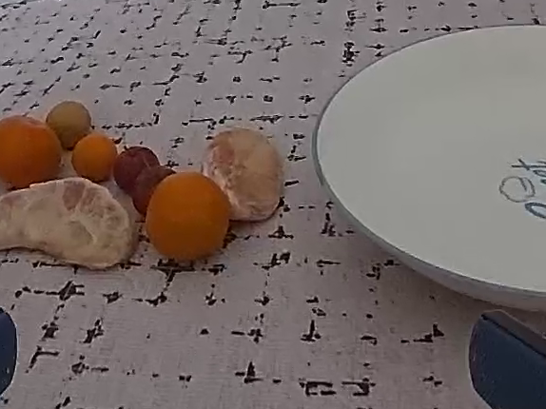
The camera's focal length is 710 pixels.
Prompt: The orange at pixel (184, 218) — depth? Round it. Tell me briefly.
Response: In this image, the depth of the orange at pixel (184, 218) is roughly 12 in.

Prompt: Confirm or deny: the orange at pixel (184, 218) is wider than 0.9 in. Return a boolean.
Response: True

